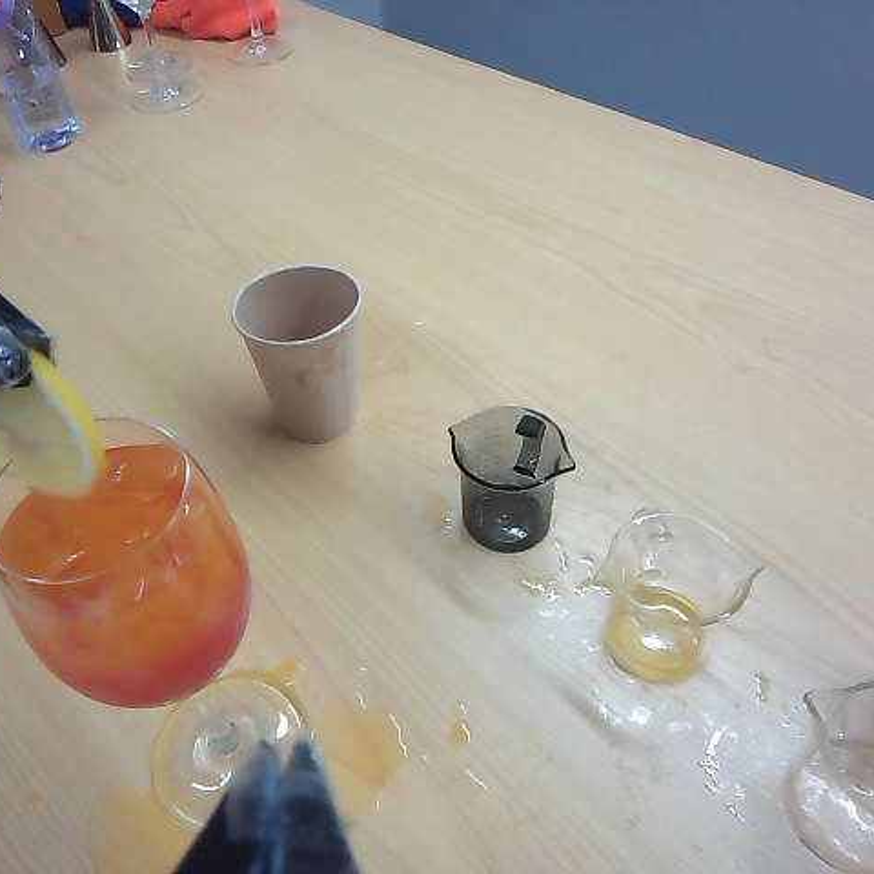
Relative to my fingertips, how far to the side is the lemon slice?
=> left: 9.5 centimetres
What's the forward offset of the lemon slice from the fingertips along the tool axis?
=> approx. 14.5 centimetres
